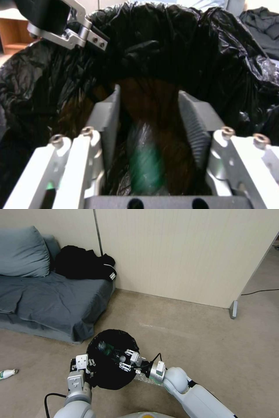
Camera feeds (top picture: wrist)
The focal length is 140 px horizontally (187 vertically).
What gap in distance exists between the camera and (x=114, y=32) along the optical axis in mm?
192

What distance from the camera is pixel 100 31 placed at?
0.606 ft

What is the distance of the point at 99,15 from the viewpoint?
0.183m

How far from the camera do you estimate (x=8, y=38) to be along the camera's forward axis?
1165mm

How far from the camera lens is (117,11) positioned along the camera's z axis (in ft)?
0.599

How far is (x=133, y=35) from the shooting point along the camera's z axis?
0.197 metres

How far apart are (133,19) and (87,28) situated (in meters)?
0.058

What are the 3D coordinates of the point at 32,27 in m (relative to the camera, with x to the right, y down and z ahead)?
(-0.105, -0.057, 0.142)

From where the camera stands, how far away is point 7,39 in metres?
1.170

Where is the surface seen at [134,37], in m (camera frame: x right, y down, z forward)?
(-0.008, -0.069, 0.198)

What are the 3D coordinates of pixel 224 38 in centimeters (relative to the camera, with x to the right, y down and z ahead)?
(9.7, -5.7, 16.4)

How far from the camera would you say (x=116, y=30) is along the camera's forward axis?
191 millimetres

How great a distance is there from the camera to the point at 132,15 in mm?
185
